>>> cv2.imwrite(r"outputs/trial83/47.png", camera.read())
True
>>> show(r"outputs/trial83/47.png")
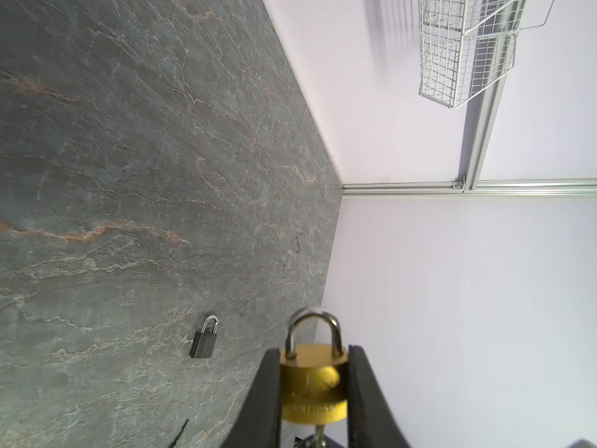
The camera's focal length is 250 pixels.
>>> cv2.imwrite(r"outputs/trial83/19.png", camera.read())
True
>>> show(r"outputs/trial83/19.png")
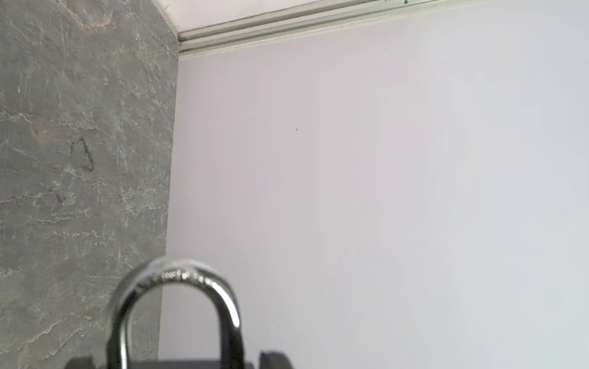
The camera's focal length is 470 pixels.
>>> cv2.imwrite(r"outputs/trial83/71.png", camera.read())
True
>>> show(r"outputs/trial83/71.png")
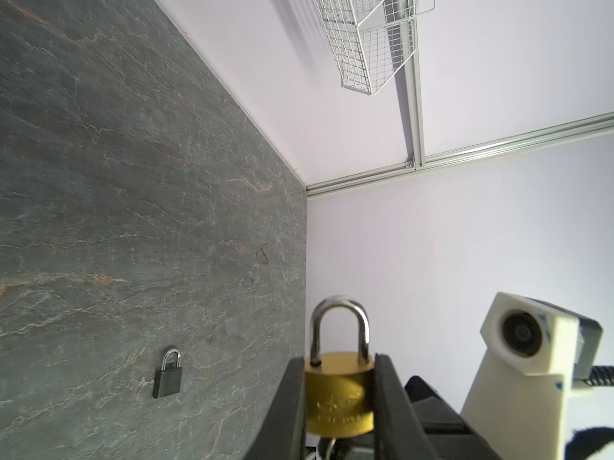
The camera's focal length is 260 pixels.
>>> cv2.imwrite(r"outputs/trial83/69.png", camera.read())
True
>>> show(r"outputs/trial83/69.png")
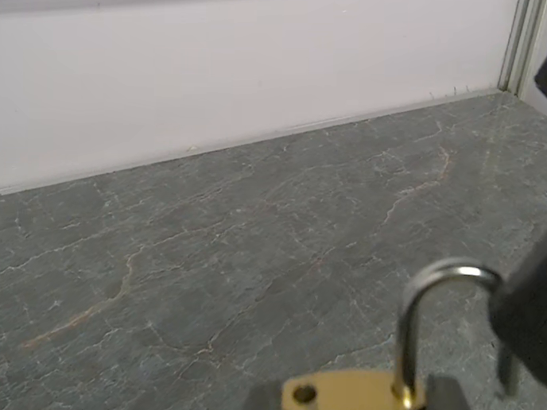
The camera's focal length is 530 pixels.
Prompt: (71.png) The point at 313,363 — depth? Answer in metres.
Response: 0.09 m

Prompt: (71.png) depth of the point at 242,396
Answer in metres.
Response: 0.48 m

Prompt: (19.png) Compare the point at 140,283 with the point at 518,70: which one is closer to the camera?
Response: the point at 140,283

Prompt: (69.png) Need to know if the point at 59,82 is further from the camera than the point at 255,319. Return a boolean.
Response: true

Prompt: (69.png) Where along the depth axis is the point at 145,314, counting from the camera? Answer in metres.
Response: 0.47 m

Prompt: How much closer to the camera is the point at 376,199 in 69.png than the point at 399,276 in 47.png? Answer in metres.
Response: 0.15 m

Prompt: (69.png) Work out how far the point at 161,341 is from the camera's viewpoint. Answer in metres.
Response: 0.45 m

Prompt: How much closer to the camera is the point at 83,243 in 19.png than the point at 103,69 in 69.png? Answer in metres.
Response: 0.11 m

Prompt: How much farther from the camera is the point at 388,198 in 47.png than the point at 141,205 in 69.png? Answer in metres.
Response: 0.28 m

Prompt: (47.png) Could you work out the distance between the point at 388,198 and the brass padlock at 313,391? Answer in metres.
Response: 0.85 m

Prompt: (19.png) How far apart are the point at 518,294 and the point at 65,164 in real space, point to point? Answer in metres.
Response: 0.55 m

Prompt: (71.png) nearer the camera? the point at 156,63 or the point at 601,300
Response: the point at 156,63

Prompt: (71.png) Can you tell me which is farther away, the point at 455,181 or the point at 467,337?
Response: the point at 455,181

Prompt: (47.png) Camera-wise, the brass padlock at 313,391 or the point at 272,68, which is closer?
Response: the brass padlock at 313,391

